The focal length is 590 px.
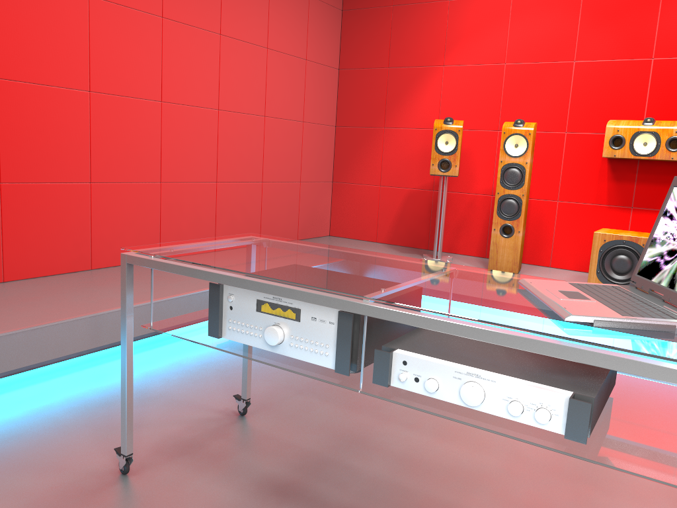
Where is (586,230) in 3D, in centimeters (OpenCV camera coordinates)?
(181, -17, 426)

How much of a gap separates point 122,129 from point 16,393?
5.65ft

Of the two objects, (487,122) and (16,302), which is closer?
(16,302)

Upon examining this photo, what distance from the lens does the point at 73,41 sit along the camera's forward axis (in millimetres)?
3105

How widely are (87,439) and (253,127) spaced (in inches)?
114

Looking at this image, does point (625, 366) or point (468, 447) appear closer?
point (625, 366)

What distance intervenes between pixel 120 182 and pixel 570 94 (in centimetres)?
314

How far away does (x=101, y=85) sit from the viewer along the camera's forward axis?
3281 millimetres

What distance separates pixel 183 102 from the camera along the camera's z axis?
149 inches

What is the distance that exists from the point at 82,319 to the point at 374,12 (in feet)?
12.1

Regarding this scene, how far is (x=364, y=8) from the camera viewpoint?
16.5 ft

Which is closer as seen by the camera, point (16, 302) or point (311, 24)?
point (16, 302)

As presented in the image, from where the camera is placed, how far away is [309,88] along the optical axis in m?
4.91

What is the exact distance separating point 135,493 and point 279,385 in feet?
2.96

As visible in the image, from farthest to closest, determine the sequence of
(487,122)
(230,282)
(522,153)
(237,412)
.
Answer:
(487,122)
(522,153)
(237,412)
(230,282)

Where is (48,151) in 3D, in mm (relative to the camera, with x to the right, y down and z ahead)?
(-1520, -539, 3074)

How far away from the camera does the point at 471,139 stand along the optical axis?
465 cm

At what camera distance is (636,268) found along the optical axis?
140 centimetres

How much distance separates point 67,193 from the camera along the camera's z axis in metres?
3.20

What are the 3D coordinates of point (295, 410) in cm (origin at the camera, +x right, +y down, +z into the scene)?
(-17, 61, 227)

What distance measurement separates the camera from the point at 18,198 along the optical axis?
117 inches

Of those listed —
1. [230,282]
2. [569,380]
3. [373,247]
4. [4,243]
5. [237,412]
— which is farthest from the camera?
[373,247]

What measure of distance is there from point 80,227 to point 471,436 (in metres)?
2.39
